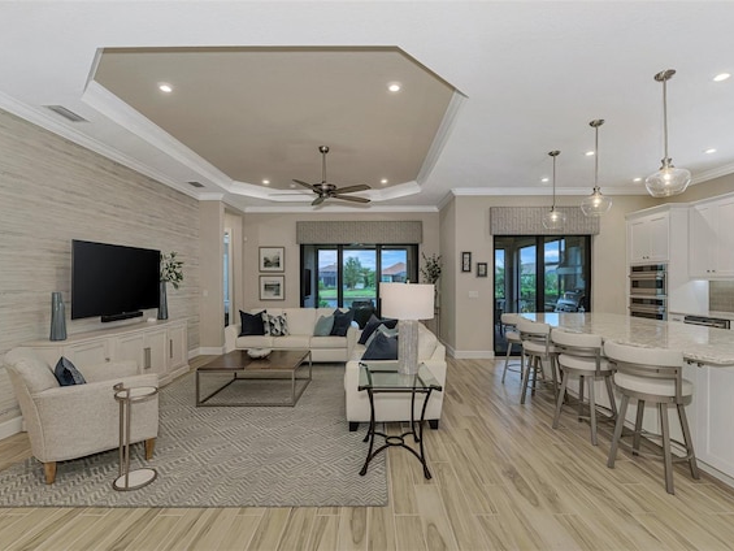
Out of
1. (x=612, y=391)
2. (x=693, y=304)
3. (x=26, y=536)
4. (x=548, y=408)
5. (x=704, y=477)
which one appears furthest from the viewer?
(x=693, y=304)

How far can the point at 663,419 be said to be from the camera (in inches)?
98.8

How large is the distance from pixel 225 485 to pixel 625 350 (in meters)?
2.95

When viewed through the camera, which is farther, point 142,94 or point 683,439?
point 142,94

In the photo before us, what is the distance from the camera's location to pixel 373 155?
5188mm

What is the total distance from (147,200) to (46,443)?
3685 millimetres

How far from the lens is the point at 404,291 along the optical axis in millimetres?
2970

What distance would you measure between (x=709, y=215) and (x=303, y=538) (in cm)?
641

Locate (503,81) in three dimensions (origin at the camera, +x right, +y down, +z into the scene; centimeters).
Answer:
(107, -153, 289)

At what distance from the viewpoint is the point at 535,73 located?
9.13 feet

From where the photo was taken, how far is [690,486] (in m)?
2.53

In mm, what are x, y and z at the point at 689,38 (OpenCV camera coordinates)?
(2081, -1532, 2375)

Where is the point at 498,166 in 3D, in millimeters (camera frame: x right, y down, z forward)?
(1849, -1530, 5166)

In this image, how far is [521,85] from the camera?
2.96 m

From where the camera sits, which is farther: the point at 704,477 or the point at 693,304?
the point at 693,304

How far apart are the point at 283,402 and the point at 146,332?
77.4 inches

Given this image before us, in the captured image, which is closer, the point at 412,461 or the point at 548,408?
the point at 412,461

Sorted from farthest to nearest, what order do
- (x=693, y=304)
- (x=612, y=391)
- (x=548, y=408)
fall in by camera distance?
(x=693, y=304) → (x=548, y=408) → (x=612, y=391)

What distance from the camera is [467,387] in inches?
188

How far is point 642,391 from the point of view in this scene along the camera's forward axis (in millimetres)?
2536

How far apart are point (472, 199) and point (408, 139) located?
7.69 feet

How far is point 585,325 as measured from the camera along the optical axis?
12.7 ft

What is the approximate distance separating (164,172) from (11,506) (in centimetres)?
431
